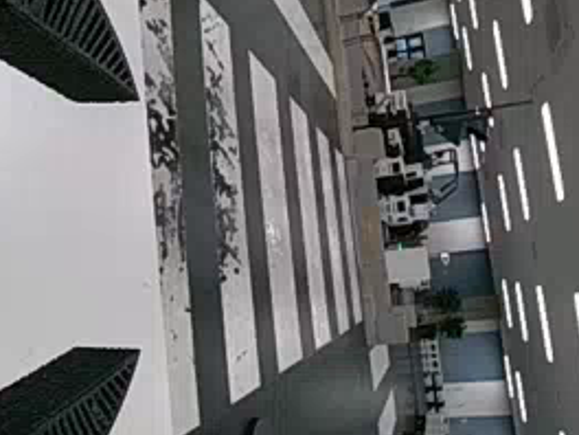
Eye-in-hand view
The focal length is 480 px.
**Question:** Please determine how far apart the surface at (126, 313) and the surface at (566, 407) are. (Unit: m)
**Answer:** roughly 8.12 m

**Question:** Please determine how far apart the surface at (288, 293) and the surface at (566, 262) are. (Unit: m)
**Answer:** roughly 4.39 m

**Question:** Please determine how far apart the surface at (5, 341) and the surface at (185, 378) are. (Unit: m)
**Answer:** roughly 1.75 m

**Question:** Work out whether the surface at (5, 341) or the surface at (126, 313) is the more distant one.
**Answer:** The surface at (126, 313).

